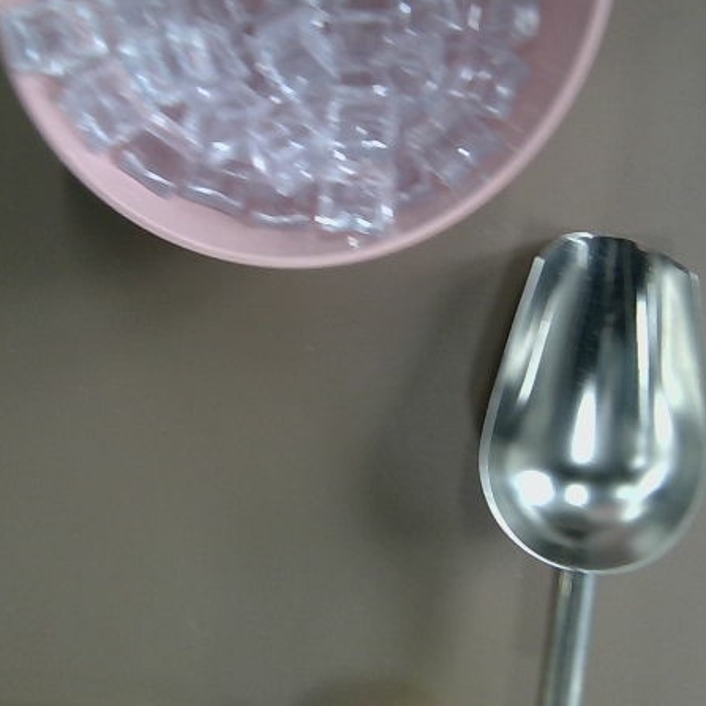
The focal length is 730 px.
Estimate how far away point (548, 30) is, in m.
0.272
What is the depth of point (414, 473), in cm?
36.5
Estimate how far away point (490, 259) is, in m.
0.345
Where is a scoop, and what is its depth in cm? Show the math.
Pixel: (594, 457)
Endpoints: (480, 469), (705, 469)
Size in pixels = 705 - 480 = 225 px
True size ≈ 10.4 cm
Depth = focal length × true size / size in pixels = 730 × 10.4 / 225 = 33.7 cm
